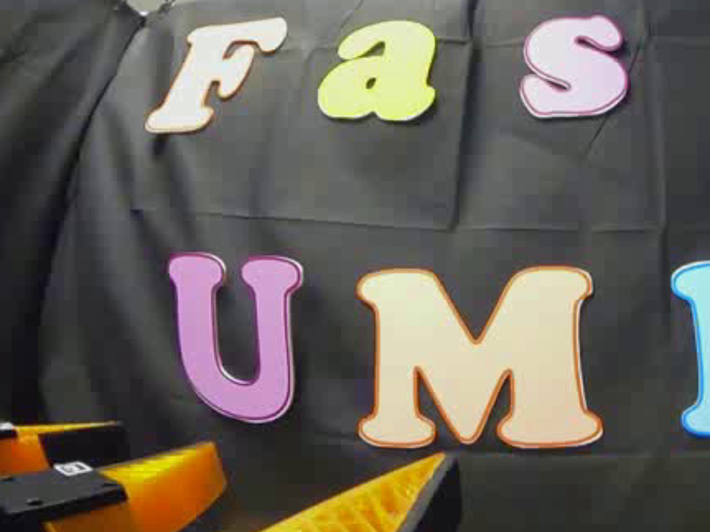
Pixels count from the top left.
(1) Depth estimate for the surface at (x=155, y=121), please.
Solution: Around 1057 millimetres
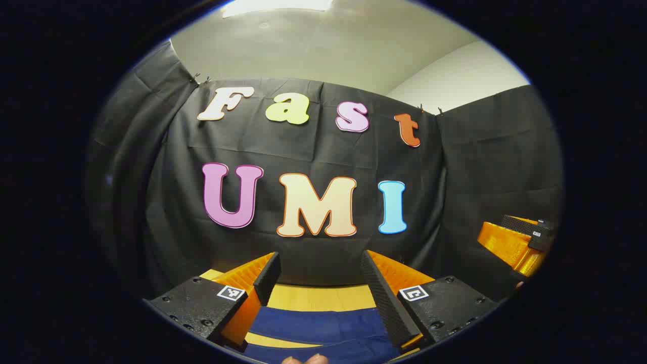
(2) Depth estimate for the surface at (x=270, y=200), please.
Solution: Around 699 millimetres
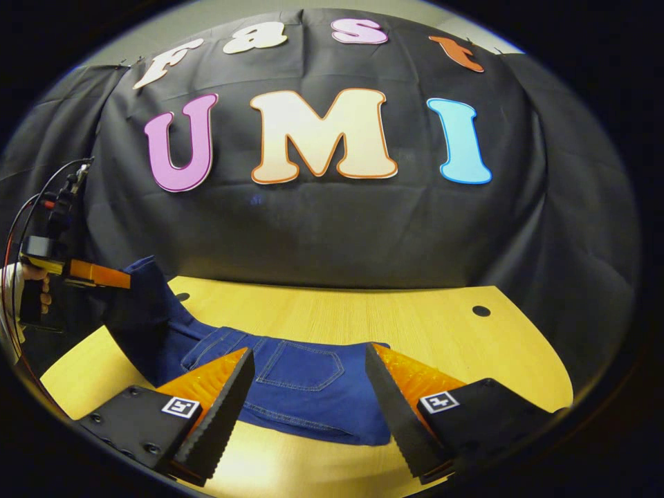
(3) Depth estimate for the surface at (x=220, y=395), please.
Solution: Around 71 millimetres
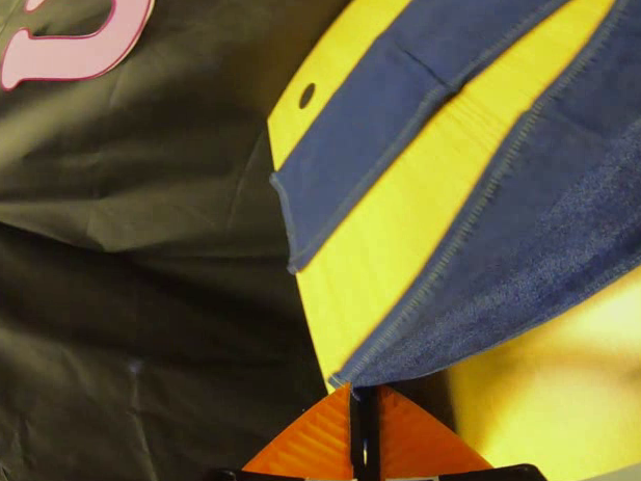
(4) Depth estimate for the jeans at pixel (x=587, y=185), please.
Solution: Around 139 millimetres
